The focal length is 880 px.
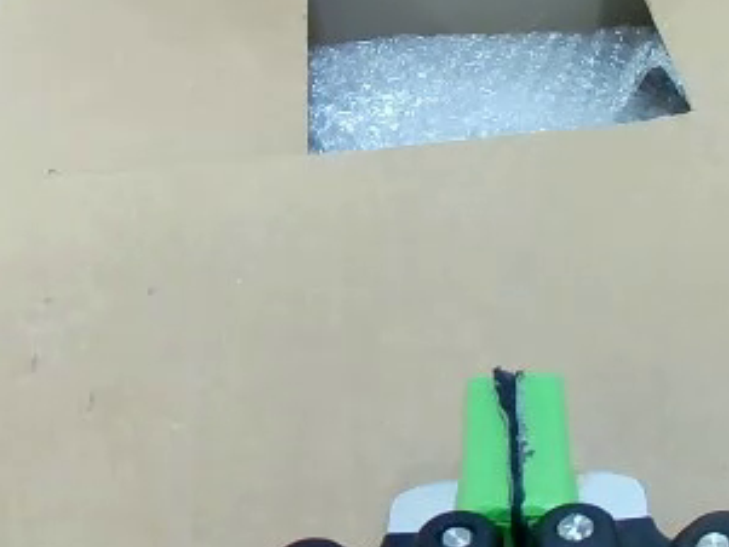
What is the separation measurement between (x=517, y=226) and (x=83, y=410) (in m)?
0.108

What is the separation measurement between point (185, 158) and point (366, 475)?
0.367ft

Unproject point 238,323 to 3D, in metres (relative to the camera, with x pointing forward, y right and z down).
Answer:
(0.195, -0.028, 0.011)

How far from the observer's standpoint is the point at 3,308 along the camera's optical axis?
205 mm

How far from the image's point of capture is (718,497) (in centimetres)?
15.5

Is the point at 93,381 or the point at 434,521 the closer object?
the point at 434,521

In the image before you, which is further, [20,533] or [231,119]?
[231,119]

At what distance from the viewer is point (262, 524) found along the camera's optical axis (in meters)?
0.164

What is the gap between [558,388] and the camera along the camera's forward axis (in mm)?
129

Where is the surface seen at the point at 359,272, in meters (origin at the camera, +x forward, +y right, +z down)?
(0.201, -0.001, 0.000)

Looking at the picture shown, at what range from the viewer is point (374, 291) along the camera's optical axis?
0.196 meters

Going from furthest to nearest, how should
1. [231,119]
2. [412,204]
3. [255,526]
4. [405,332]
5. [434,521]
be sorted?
[231,119]
[412,204]
[405,332]
[255,526]
[434,521]

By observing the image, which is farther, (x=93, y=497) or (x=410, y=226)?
(x=410, y=226)

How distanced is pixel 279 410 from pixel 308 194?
2.42 inches

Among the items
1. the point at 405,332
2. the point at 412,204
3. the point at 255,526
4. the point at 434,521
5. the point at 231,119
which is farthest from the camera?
the point at 231,119

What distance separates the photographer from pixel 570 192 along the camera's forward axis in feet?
0.684

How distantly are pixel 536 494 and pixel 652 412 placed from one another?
6.4 centimetres

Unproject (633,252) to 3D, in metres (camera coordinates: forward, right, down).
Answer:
(0.194, 0.061, -0.004)

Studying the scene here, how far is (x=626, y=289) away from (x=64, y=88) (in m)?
0.182

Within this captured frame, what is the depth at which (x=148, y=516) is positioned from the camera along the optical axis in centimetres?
16.7

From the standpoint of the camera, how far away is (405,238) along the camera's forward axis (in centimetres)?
20.5

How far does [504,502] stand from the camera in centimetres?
11.4

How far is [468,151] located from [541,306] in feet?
0.171
